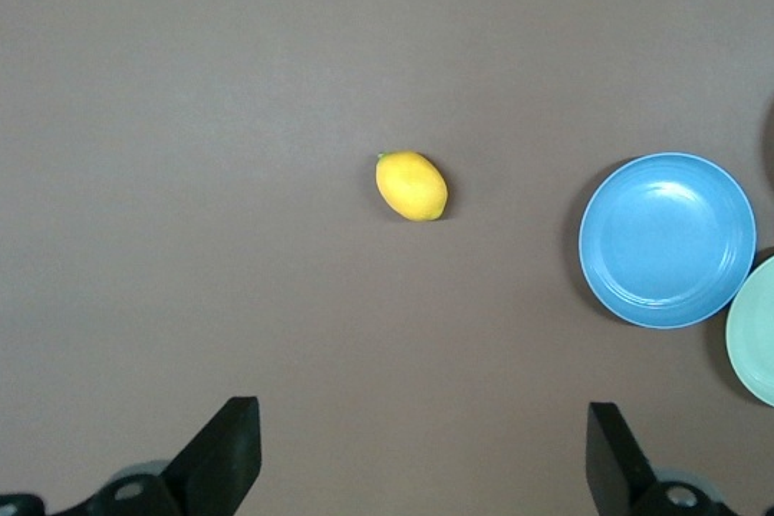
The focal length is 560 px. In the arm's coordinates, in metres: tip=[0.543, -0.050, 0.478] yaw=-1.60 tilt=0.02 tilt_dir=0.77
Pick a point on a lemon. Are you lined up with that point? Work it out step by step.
Lemon: pixel (412, 184)
Spot straight below the gripper: (457, 242)
Gap right in the picture ≈ -0.045 m
Gap up in the picture ≈ 0.067 m
Picture right, in the arm's axes = (cos(yaw), sin(yaw)) = (cos(-1.60), sin(-1.60)) = (-0.029, -1.000)
Picture up, in the arm's axes = (-sin(yaw), cos(yaw)) = (1.000, -0.029)
Move = gap right * picture right + gap up * picture up = -0.045 * (-0.029, -1.000) + 0.067 * (1.000, -0.029) = (0.068, 0.043) m
Goal = tip + move = (0.543, -0.050) + (0.068, 0.043) = (0.611, -0.007) m
Length of the move = sqrt(0.068^2 + 0.043^2) = 0.080 m
Lined up (within 0.02 m)? 0.080 >= 0.02, so no
